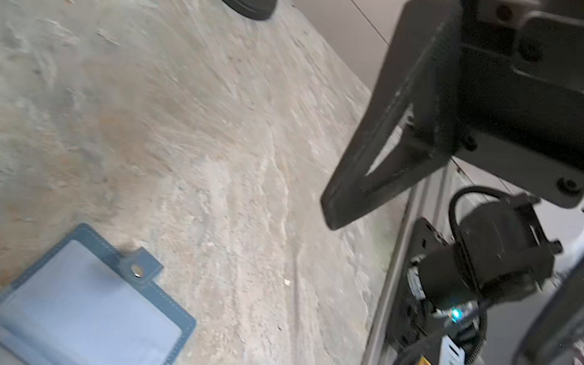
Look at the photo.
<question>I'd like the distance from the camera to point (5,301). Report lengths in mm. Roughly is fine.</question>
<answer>224 mm.</answer>
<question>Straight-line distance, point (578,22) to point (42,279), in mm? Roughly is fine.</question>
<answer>280 mm.</answer>
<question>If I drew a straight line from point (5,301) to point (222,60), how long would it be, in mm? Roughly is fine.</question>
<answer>315 mm.</answer>
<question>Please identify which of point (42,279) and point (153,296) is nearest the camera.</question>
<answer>Point (42,279).</answer>
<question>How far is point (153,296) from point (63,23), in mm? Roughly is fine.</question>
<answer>233 mm.</answer>
